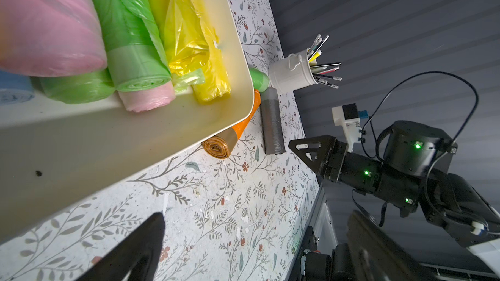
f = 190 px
> Follow the gripper's pointing line: does it get within 2 inches of the storage box at (x=88, y=144)?
No.
> Is the yellow roll at (x=215, y=88) higher or lower than the gripper's aim point in the wrist camera, and by what distance? Answer in a sentence.
According to the wrist camera, the yellow roll at (x=215, y=88) sits relative to the claw's center line at 0.1 inches up.
> does the gripper need to shift left to line up with the grey roll at (x=270, y=111)
No.
> how much left or right till im lined up with the yellow roll at (x=215, y=88)
Answer in a sentence.
The side-to-side move that centers the gripper on the yellow roll at (x=215, y=88) is 2.2 inches left.
> I want to know how far the yellow roll at (x=215, y=88) is from the camera. Answer in a sentence.
The camera sees the yellow roll at (x=215, y=88) at a depth of 10.4 inches.
> From the fingertips, how far forward (along the gripper axis) is the grey roll at (x=270, y=111)? Answer in a sentence.
The gripper's remaining advance to be level with the grey roll at (x=270, y=111) is 12.5 inches.
